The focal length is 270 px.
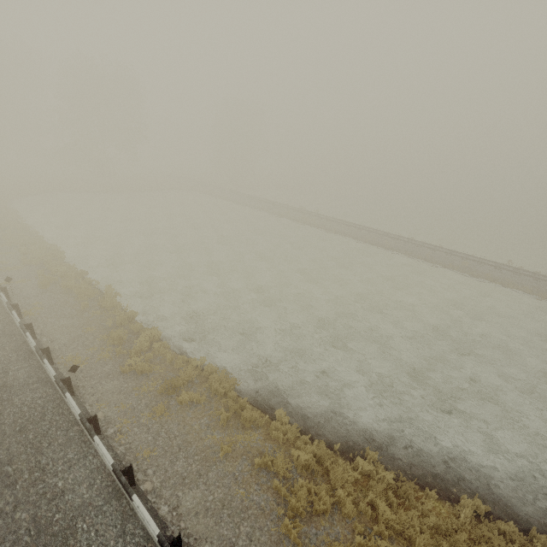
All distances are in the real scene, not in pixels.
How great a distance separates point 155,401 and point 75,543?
12.6ft

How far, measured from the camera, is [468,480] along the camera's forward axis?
8.56m

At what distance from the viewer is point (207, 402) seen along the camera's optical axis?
9727mm

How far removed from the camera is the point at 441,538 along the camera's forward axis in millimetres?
6805

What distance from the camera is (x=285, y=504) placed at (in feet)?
23.5

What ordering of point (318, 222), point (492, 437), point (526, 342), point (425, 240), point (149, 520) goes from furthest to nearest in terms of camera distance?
point (425, 240), point (318, 222), point (526, 342), point (492, 437), point (149, 520)

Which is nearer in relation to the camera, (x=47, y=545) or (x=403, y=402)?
(x=47, y=545)

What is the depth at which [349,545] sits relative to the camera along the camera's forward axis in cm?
618

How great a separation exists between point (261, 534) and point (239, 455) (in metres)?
1.96

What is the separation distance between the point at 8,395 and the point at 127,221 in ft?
77.8

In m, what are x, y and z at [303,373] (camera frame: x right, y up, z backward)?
(1.34, -4.44, -12.09)

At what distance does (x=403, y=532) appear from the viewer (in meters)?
7.07

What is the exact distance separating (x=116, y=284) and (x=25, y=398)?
9305 millimetres

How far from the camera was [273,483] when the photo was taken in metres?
7.60

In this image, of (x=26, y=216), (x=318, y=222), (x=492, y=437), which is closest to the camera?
(x=492, y=437)

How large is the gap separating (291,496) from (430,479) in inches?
182

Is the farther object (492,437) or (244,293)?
(244,293)

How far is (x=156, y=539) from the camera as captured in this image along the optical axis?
18.6ft

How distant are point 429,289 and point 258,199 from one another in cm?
2891
